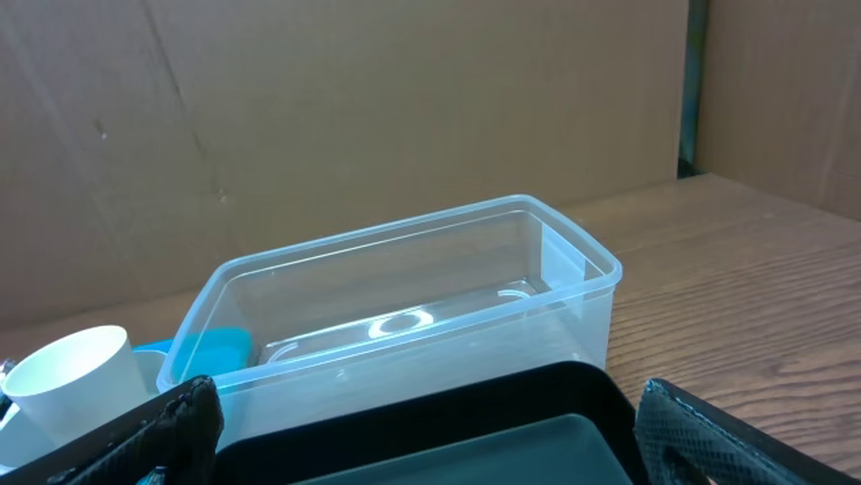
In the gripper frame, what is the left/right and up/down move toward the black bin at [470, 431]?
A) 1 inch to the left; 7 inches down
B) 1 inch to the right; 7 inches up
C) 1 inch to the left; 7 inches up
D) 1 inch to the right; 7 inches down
D
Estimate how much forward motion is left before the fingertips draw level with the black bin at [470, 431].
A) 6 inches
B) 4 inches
A
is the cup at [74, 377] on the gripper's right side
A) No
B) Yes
A
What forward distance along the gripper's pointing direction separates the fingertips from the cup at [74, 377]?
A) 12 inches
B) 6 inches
B
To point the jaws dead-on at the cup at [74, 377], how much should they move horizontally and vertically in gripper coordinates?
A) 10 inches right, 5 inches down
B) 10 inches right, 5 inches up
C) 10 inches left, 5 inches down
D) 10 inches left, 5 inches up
C
